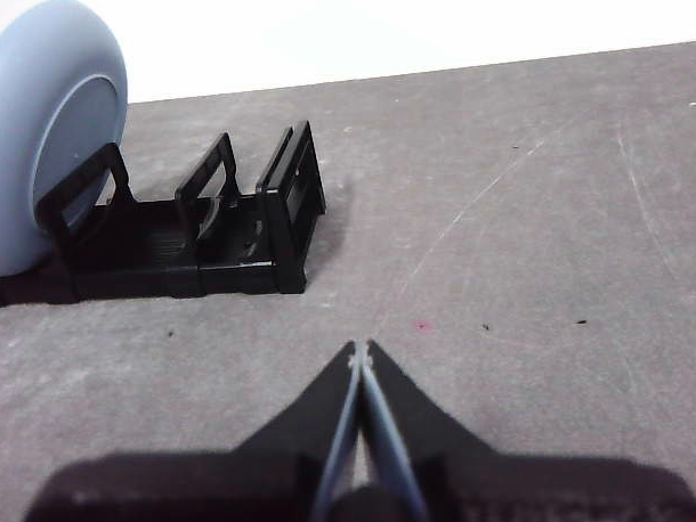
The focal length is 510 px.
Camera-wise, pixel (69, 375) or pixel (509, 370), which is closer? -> pixel (509, 370)
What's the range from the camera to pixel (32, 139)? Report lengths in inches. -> roughly 11.9 in
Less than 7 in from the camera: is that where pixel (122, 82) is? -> no
